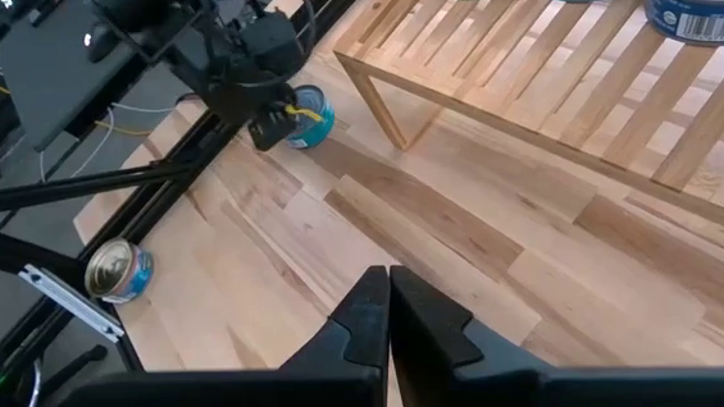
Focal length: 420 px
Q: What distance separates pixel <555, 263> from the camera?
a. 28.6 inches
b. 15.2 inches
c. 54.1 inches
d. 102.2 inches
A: b
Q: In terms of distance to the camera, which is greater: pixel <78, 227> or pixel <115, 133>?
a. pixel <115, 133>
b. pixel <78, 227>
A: a
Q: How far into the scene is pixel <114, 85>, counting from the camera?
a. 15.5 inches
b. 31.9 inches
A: b
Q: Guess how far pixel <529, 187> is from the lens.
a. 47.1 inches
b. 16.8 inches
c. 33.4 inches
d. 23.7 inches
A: b
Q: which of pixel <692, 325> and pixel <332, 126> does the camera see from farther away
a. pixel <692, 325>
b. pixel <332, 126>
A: b
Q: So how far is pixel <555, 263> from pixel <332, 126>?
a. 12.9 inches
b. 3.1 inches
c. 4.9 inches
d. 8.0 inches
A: a
